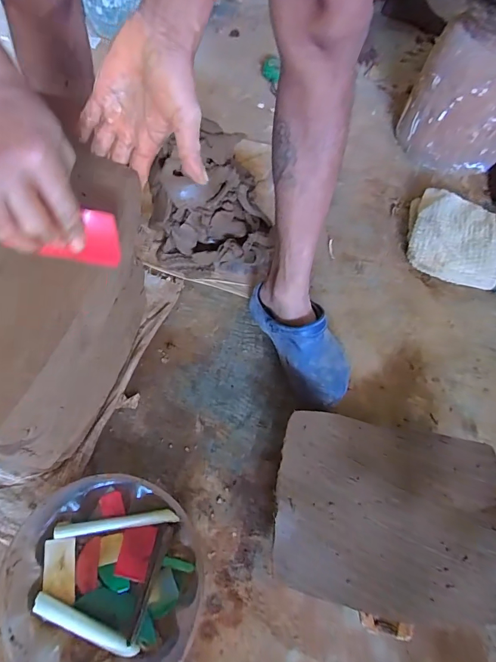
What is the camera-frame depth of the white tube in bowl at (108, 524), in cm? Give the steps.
Edge pixels: (52, 535), (177, 515)
Actual size across the line of sight ≈ 18.8 cm
Apparent size = sqrt((177 - 52)^2 + (535 - 515)^2) = 127 px
Focal length ≈ 370 px
Depth = focal length * actual size / apparent size = 370 * 18.8 / 127 = 54.8 cm
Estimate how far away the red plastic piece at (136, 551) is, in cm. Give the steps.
Edge pixels: (147, 526), (134, 582)
Actual size across the line of sight ≈ 8.3 cm
Apparent size = sqrt((147 - 134)^2 + (582 - 526)^2) = 57 px
Depth = focal length * actual size / apparent size = 370 * 8.3 / 57 = 53.9 cm
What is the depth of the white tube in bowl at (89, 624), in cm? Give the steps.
Edge pixels: (34, 600), (137, 653)
Actual size across the line of sight ≈ 15.6 cm
Apparent size = sqrt((137 - 34)^2 + (653 - 600)^2) = 116 px
Depth = focal length * actual size / apparent size = 370 * 15.6 / 116 = 49.8 cm
